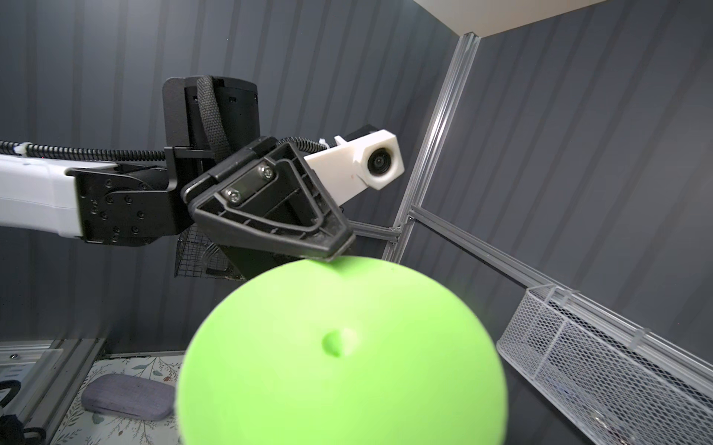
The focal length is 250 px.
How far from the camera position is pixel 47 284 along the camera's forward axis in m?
0.522

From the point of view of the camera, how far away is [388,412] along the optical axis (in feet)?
0.212

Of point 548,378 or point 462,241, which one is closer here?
point 548,378

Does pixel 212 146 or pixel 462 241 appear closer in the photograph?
pixel 212 146

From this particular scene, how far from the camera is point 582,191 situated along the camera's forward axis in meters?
0.440

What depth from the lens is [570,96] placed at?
476 mm

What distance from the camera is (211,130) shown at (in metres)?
0.191

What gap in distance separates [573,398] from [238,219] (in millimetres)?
473

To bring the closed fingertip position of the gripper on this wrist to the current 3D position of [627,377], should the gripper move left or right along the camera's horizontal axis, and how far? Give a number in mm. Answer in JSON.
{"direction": "right", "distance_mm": 331}

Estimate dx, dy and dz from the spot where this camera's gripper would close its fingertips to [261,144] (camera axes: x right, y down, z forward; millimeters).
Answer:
(-48, -92, 58)

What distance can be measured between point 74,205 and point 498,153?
713mm

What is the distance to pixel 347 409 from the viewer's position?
0.065 metres

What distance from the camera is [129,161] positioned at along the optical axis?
23.3cm

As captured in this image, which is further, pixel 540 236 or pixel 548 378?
pixel 540 236

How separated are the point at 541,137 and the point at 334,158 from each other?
0.544 metres

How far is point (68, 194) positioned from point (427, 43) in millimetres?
771

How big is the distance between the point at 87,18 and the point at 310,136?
0.425 metres

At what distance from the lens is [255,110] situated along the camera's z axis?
21.6 cm

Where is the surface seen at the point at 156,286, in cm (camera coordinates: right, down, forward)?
(-45.3, 15.8, 60.5)

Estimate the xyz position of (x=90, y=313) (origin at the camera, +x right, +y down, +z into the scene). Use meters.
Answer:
(-0.578, 0.208, 0.570)

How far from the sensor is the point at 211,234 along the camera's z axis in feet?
0.404

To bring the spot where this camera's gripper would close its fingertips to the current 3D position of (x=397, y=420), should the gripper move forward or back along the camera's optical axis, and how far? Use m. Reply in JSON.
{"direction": "back", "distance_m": 0.031}

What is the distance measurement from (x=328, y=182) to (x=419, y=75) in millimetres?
645

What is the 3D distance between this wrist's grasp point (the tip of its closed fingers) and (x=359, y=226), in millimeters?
657

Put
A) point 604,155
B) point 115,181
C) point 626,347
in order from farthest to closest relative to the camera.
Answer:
point 604,155
point 626,347
point 115,181

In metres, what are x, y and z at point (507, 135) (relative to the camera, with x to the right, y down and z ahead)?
(0.381, -0.176, 0.578)

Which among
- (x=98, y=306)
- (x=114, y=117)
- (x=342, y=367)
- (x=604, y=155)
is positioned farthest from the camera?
(x=98, y=306)
